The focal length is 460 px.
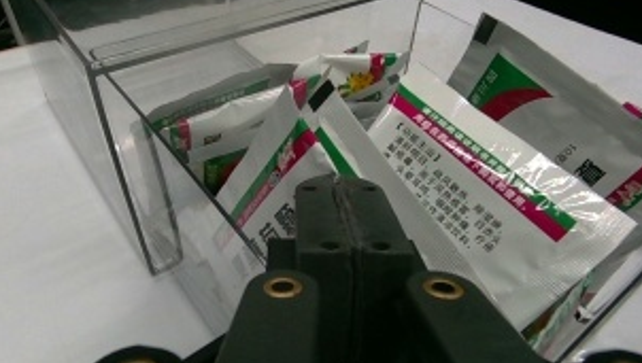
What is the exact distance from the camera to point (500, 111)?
17.5 cm

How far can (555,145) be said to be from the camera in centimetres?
16.6

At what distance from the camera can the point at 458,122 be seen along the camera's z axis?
0.14m

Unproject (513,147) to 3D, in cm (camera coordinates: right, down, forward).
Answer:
(5.3, -0.9, 13.1)

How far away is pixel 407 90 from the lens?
0.14 m

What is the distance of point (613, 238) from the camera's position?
12.2 centimetres

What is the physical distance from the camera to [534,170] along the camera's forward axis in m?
0.13

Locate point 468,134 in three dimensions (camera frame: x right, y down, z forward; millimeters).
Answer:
(42, -13, 134)

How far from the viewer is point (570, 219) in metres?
0.12

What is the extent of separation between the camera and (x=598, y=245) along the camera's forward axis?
122mm

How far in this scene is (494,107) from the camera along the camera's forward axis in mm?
176
